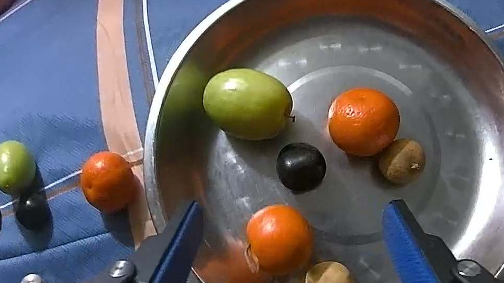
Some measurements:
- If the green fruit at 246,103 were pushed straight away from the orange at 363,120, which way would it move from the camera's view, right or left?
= left
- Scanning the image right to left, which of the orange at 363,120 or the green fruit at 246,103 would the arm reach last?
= the green fruit
